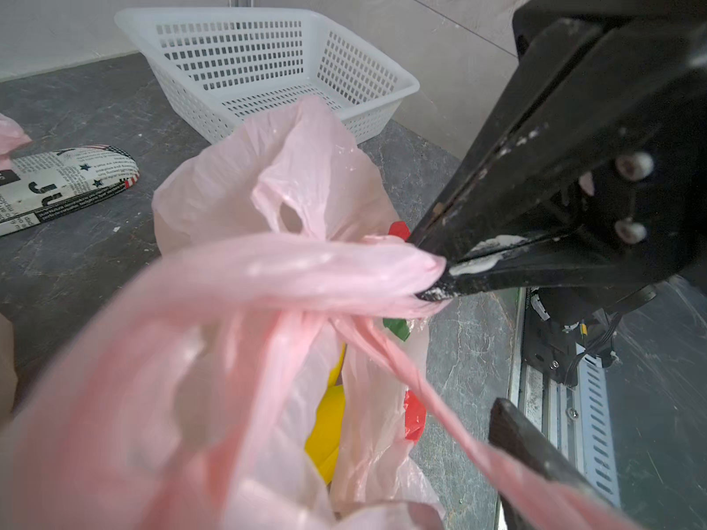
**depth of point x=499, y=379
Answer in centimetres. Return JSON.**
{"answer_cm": 33.3}

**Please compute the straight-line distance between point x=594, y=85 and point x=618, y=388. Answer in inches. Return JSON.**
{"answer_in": 18.5}

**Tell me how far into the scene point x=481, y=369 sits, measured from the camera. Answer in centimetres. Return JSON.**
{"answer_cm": 33.4}

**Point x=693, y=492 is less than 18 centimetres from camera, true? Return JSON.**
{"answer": false}

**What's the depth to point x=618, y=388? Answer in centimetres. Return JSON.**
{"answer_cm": 36.4}

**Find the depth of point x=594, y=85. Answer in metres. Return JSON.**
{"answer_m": 0.055}

